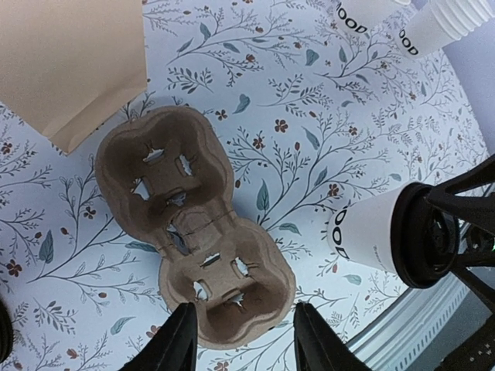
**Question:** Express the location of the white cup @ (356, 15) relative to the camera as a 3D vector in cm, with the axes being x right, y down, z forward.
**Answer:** (16.5, -24.5, 31.3)

